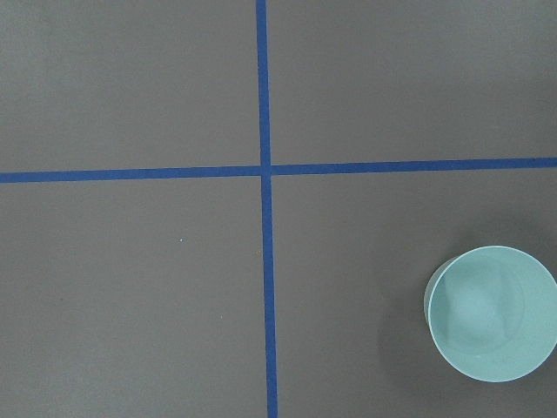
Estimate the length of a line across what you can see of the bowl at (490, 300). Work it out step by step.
Actual size ≈ 12.1 cm
Opposite edges: (490, 246), (490, 381)
Size in the image = 381 - 246 = 135 px
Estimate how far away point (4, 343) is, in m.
0.41
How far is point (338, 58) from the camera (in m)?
0.41
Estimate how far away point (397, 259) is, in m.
0.40
